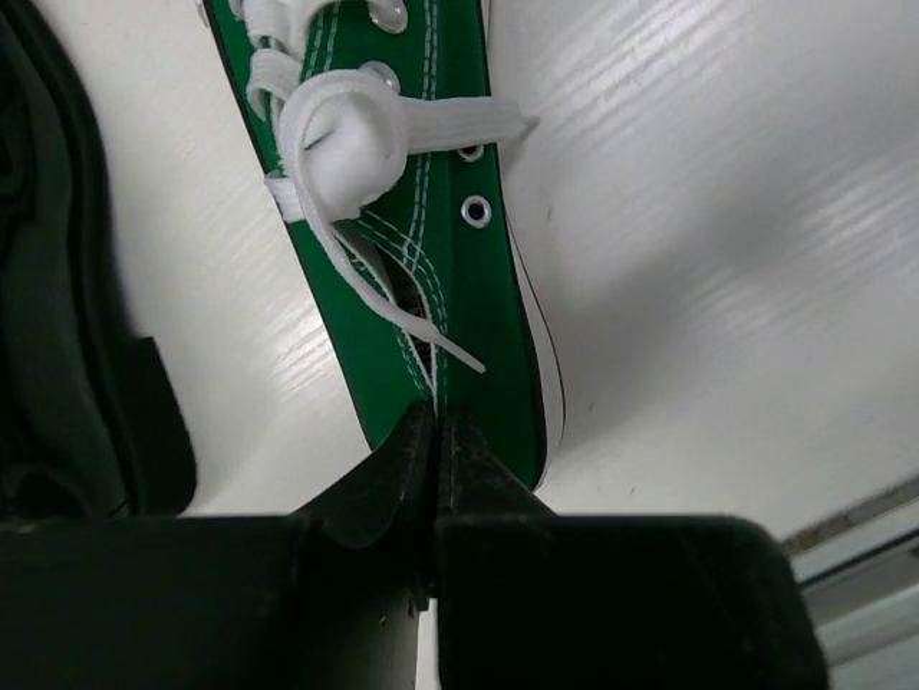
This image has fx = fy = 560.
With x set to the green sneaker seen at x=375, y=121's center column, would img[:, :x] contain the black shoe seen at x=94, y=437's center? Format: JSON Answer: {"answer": "yes"}
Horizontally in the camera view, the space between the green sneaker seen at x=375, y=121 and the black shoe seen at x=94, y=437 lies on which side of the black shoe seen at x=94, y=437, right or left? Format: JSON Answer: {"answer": "right"}
